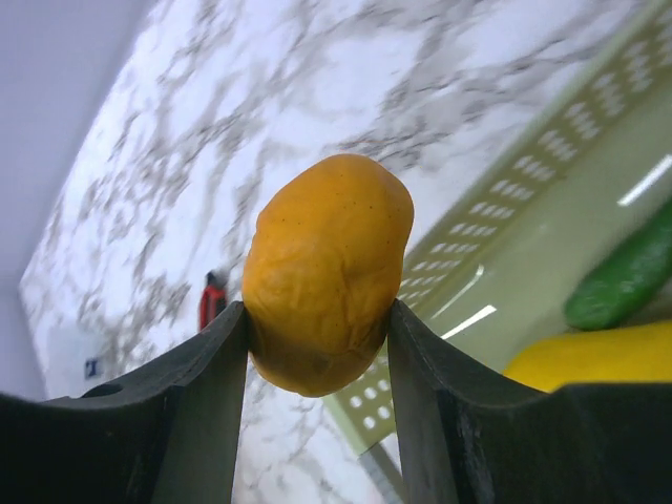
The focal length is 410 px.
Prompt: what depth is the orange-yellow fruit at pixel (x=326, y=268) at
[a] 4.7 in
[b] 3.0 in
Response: [a] 4.7 in

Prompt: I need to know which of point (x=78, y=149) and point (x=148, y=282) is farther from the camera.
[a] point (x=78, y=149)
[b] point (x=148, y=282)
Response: [a] point (x=78, y=149)

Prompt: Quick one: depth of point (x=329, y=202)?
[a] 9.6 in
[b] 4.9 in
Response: [b] 4.9 in

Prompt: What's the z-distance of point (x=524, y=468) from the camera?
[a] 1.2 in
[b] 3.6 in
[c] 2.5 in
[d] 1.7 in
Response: [d] 1.7 in

